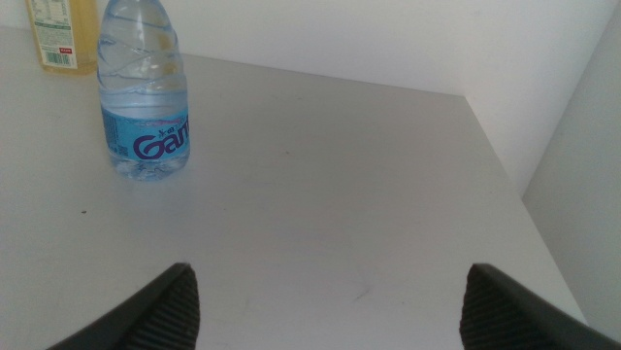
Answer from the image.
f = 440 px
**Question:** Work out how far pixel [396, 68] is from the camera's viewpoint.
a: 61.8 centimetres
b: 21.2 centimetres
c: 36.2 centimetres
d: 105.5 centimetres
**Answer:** a

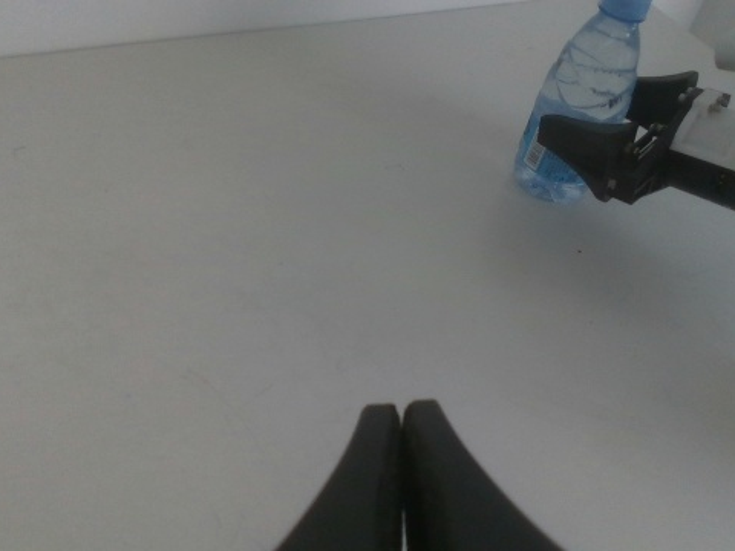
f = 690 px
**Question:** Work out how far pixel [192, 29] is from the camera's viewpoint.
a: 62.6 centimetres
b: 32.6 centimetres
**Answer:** a

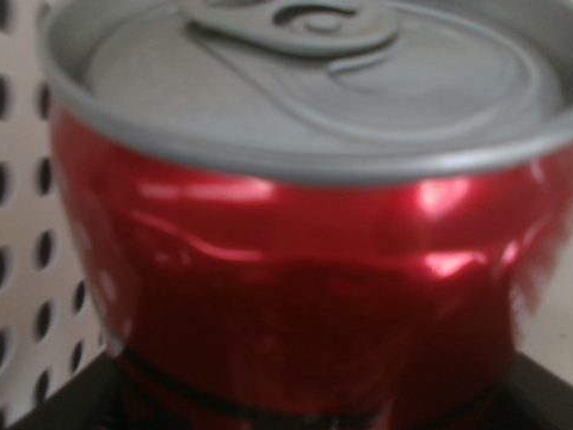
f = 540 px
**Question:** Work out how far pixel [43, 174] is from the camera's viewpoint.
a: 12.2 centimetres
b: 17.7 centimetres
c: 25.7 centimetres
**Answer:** a

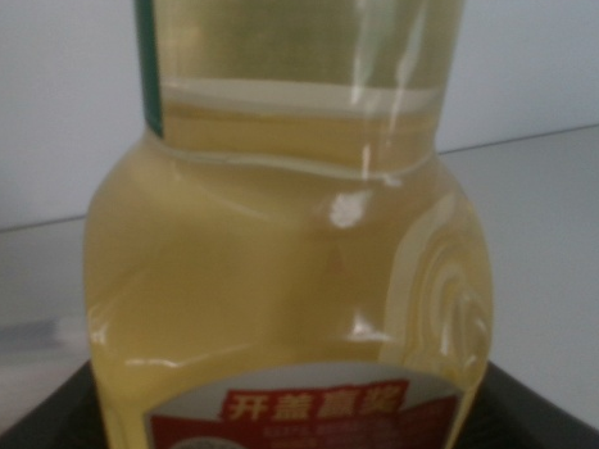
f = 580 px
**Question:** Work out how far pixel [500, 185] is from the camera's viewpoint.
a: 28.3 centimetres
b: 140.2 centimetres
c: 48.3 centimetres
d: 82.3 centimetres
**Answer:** c

